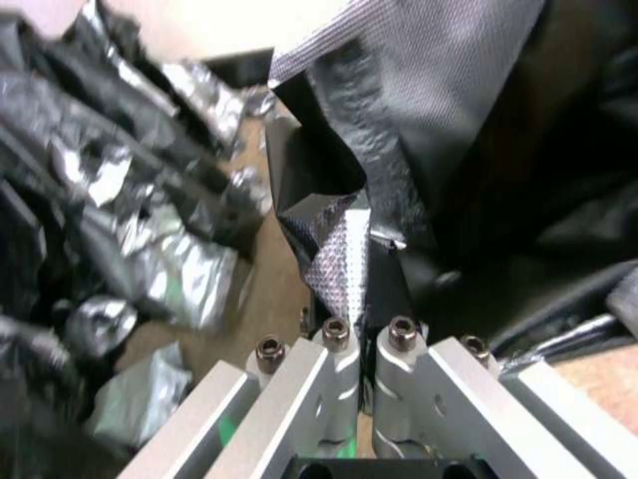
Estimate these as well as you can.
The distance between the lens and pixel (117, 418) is 12 inches.
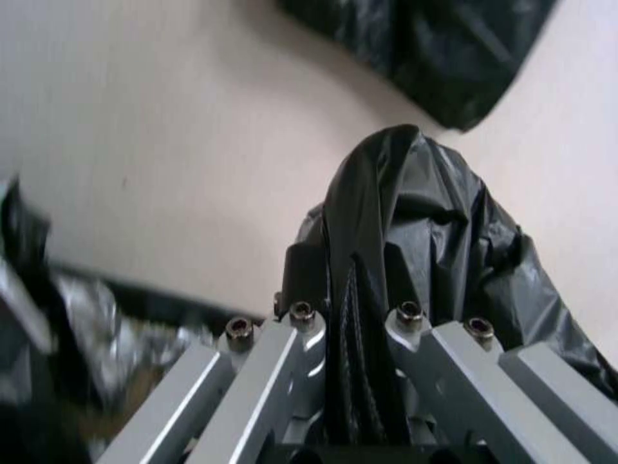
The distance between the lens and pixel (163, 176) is 15 inches.
